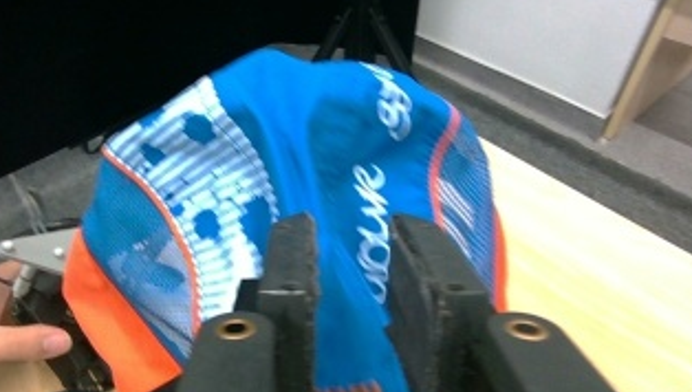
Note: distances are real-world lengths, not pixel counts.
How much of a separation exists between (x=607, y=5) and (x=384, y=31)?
581mm

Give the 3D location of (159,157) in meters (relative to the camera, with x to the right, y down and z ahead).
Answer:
(-0.064, -0.013, 0.161)

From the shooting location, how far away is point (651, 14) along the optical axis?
125.8cm

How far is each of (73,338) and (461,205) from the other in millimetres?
281

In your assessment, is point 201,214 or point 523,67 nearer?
point 201,214

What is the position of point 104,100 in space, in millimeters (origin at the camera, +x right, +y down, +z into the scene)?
(-709, -282, 1366)

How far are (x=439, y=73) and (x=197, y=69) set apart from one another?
2.839 ft

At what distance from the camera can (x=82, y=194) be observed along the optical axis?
1391mm

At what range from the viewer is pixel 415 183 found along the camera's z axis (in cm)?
17.5

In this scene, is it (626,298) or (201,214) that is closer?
(201,214)

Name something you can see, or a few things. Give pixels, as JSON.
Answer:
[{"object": "blue cap", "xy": [329, 179]}]

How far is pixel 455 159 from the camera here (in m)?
0.184

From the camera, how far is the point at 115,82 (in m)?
1.356

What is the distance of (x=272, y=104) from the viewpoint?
0.158 m

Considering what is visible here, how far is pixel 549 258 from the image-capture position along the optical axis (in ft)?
1.471

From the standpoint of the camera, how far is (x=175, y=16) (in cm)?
136.9

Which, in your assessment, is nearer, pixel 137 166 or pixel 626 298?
pixel 137 166
